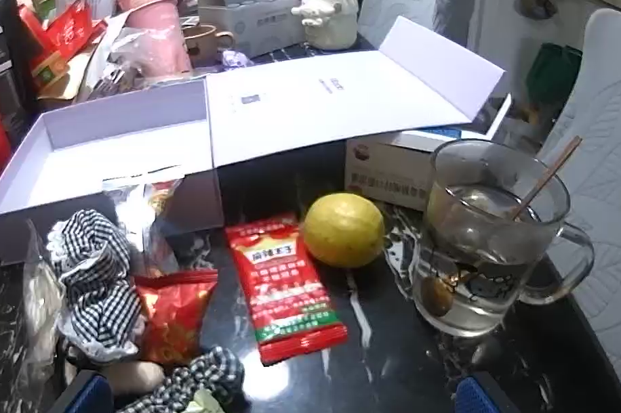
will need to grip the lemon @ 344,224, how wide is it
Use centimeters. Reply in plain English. In reality, the lemon @ 344,224 is 5.8 centimeters wide.
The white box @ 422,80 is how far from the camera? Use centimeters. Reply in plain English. Seen from the camera, the white box @ 422,80 lies at a depth of 39.5 centimeters.
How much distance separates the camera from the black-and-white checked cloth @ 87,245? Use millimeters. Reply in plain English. The black-and-white checked cloth @ 87,245 has a depth from the camera of 245 millimeters.
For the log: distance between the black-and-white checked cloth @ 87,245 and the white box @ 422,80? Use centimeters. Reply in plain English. The direct distance between the black-and-white checked cloth @ 87,245 and the white box @ 422,80 works out to 35.5 centimeters.
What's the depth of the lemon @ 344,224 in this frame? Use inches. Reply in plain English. From the viewpoint of this photo, the lemon @ 344,224 is 11.1 inches away.
